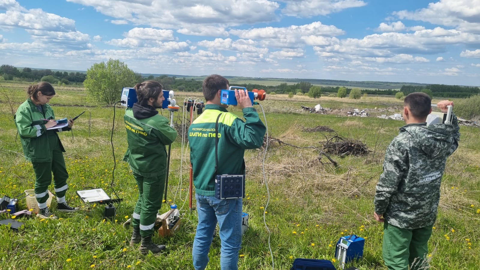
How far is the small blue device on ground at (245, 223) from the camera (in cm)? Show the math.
Endpoints: (244, 212), (243, 234)
Physical size ≈ 31.9 cm
Size in the image = √((244 - 243)² + (234 - 212)²) = 22 px
Focal length ≈ 290 px
Distance = focal length × physical size / size in the image = 290 × 31.9 / 22 = 420.5 cm
